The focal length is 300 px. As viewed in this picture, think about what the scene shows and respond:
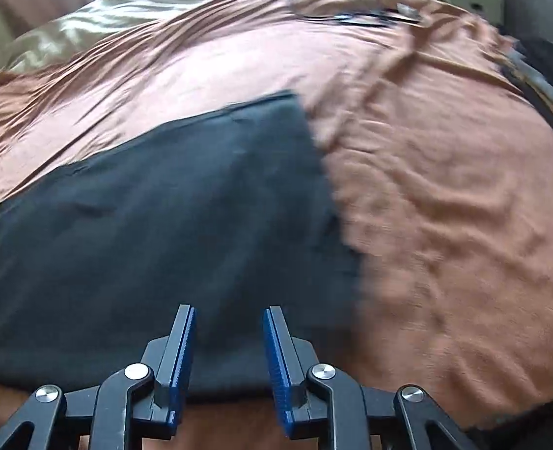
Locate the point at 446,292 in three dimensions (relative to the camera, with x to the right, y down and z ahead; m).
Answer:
(0.115, 0.042, 0.176)

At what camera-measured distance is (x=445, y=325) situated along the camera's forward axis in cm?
16.3

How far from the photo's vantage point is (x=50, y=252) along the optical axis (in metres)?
0.254

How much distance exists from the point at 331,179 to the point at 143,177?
18.8 cm

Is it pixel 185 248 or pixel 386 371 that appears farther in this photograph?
pixel 185 248

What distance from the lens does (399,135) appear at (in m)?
0.267

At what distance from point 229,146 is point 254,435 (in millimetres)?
244

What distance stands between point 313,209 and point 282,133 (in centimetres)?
9.7

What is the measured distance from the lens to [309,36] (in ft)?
1.578

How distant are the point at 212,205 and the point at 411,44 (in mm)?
392

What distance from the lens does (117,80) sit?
1.835 ft

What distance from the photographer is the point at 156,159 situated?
307 millimetres

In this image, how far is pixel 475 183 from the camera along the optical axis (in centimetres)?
22.4

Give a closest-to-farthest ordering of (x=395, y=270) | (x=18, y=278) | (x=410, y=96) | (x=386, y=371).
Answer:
(x=386, y=371) < (x=395, y=270) < (x=18, y=278) < (x=410, y=96)

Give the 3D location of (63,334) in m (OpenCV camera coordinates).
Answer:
(-0.173, 0.091, 0.194)

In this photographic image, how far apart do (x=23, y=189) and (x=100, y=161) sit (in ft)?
0.613

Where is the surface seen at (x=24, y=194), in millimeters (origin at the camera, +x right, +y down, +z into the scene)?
(-378, -53, 344)

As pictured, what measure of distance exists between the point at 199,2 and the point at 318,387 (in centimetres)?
115.8

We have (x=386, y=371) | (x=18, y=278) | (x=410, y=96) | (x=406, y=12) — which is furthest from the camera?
(x=406, y=12)

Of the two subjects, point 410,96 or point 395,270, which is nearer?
point 395,270

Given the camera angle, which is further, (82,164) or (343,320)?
(82,164)

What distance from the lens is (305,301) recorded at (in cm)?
18.3

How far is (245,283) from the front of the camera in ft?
0.644
